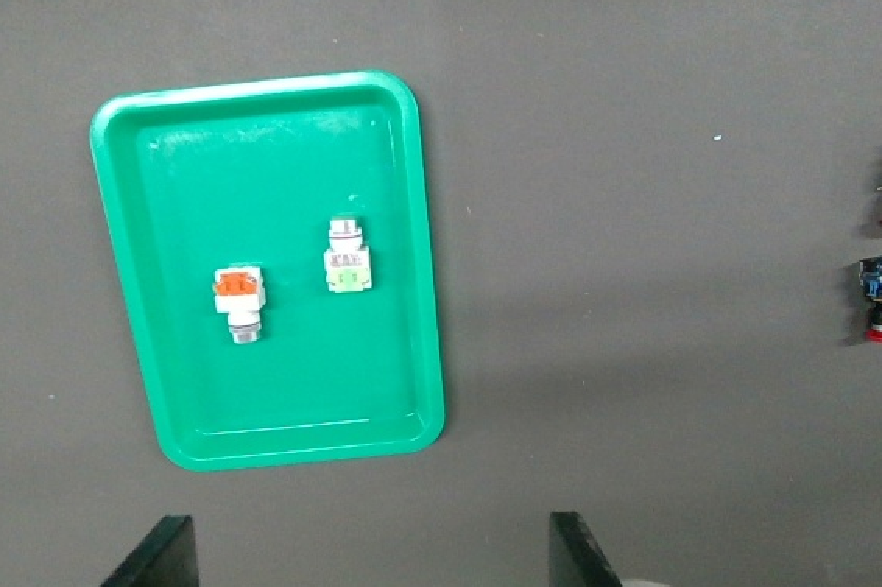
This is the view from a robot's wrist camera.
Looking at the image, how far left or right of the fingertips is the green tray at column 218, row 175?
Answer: 15.6cm to the left
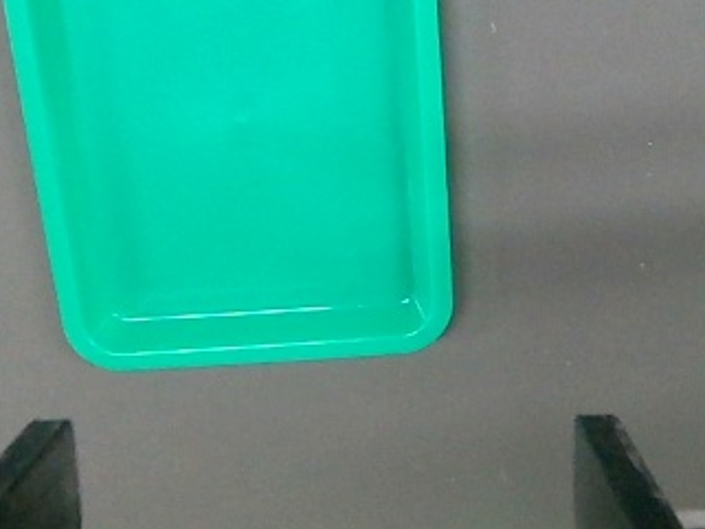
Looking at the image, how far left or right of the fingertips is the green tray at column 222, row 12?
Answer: 9.2cm to the left
